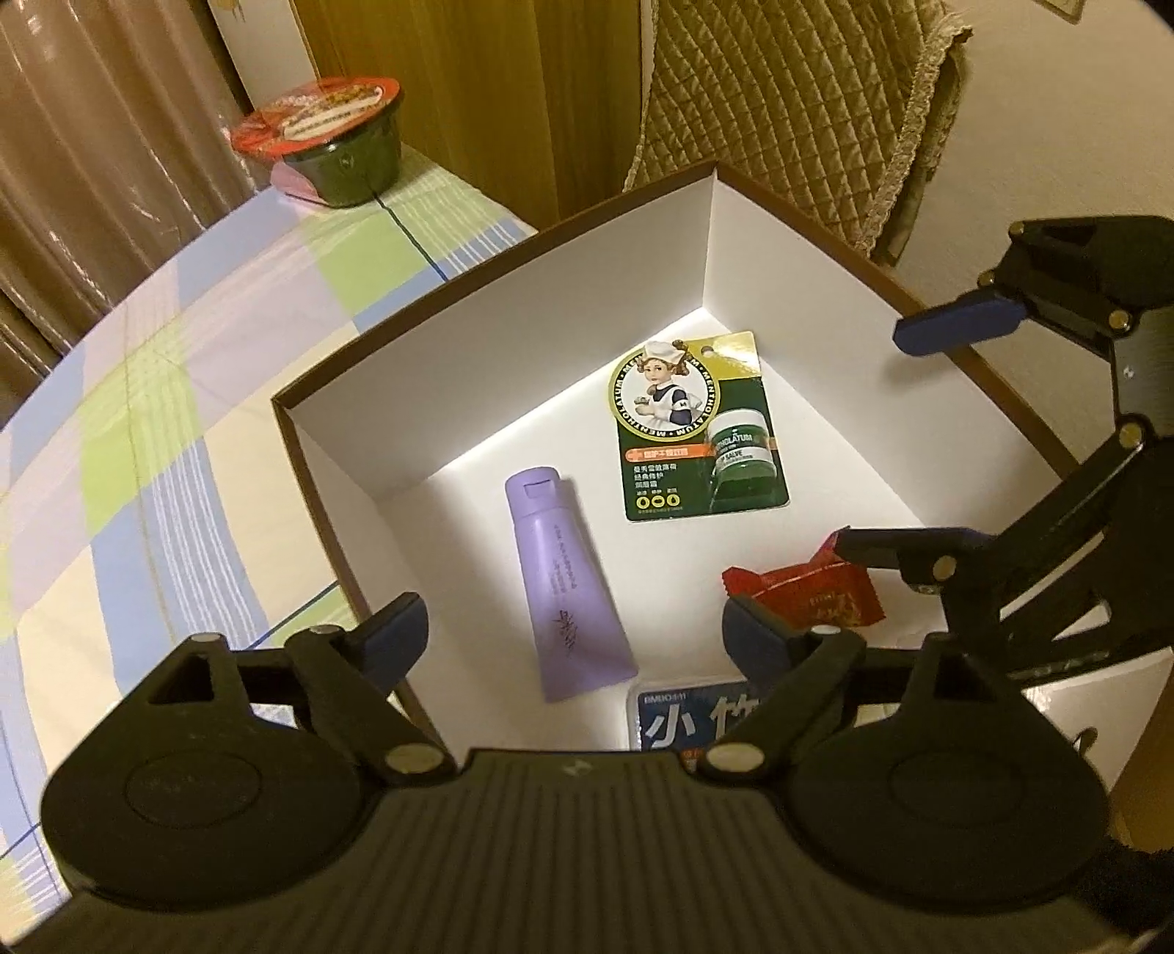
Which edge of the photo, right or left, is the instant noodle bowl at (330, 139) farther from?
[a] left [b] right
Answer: b
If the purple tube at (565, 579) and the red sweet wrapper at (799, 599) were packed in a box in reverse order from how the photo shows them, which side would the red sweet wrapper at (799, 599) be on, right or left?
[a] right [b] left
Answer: b
